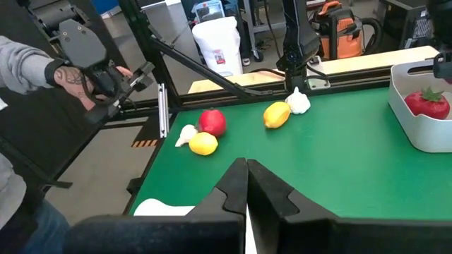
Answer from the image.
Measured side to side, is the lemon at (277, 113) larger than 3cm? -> yes
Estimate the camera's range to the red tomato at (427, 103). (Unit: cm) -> approximately 41.0cm
